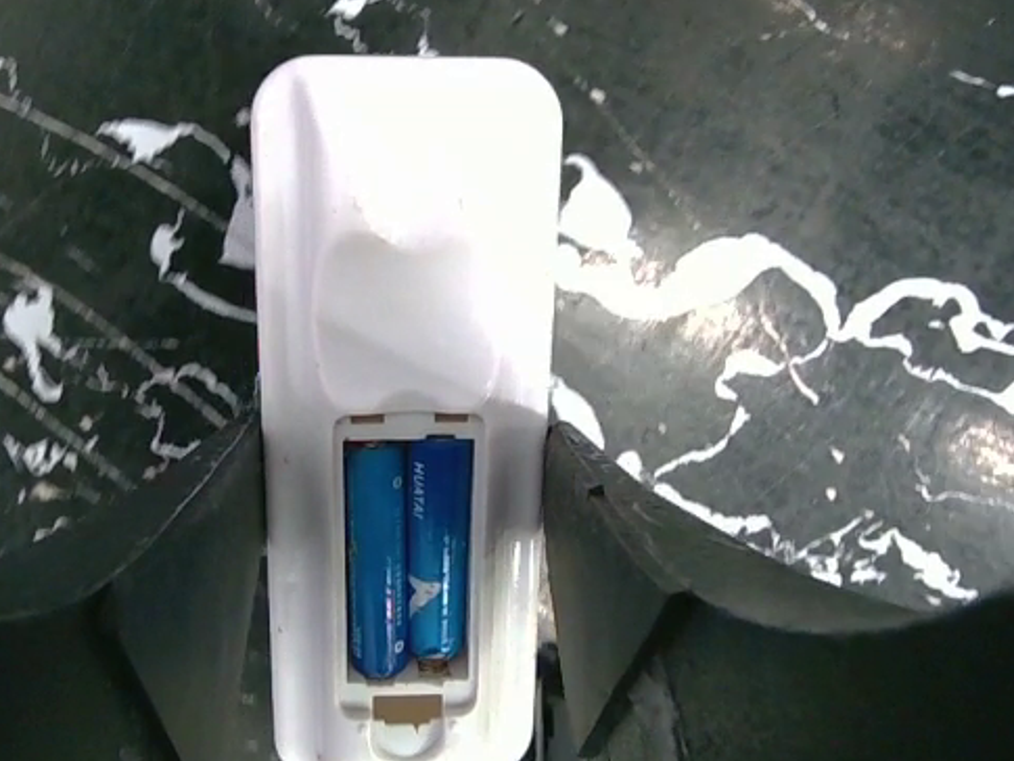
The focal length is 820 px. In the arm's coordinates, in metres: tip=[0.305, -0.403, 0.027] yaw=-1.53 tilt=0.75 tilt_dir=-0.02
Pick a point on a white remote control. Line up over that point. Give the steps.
White remote control: pixel (408, 197)
Going straight down, the gripper lands at: (404, 435)
Error right in the picture ~ 0.000 m
Error up in the picture ~ 0.042 m
Picture right, in the arm's axes = (cos(yaw), sin(yaw)) = (cos(-1.53), sin(-1.53)) = (0.041, -0.999)
Picture up, in the arm's axes = (-sin(yaw), cos(yaw)) = (0.999, 0.041)
Move = error right * picture right + error up * picture up = 0.000 * (0.041, -0.999) + 0.042 * (0.999, 0.041) = (0.042, 0.002) m
New position = tip + move = (0.305, -0.403) + (0.042, 0.002) = (0.347, -0.401) m
Length of the move = sqrt(0.042**2 + 0.002**2) = 0.042 m
Already lined up (within 0.02 m)? 0.042 >= 0.02, so no
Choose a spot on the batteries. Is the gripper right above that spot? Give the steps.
Batteries: pixel (381, 552)
Going straight down, the gripper lands at: (404, 435)
Error right in the picture ~ -0.005 m
Error up in the picture ~ -0.017 m
Picture right, in the arm's axes = (cos(yaw), sin(yaw)) = (cos(-1.53), sin(-1.53)) = (0.041, -0.999)
Picture up, in the arm's axes = (-sin(yaw), cos(yaw)) = (0.999, 0.041)
Move = error right * picture right + error up * picture up = -0.005 * (0.041, -0.999) + (-0.017) * (0.999, 0.041) = (-0.017, 0.004) m
New position = tip + move = (0.305, -0.403) + (-0.017, 0.004) = (0.288, -0.399) m
Length of the move = sqrt((-0.017)**2 + 0.004**2) = 0.017 m
Lined up (within 0.02 m)? 0.017 < 0.02, so yes
